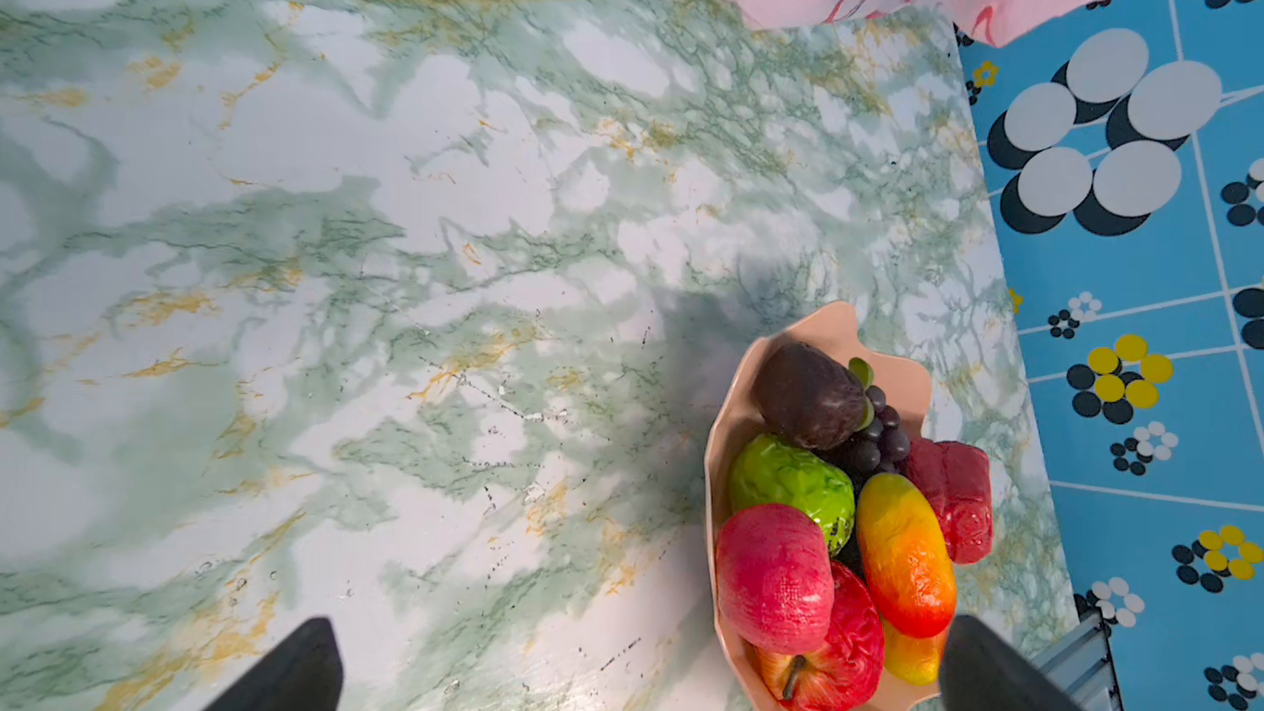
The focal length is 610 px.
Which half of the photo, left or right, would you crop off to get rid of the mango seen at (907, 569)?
right

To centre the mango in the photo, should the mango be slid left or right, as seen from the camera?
left

